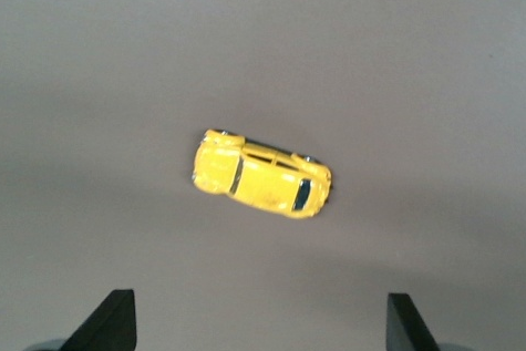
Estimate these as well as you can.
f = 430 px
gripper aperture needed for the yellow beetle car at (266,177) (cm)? ~5.0 cm.
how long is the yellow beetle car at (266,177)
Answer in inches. ~4.2 in.
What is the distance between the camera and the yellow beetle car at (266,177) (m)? ~0.318 m.
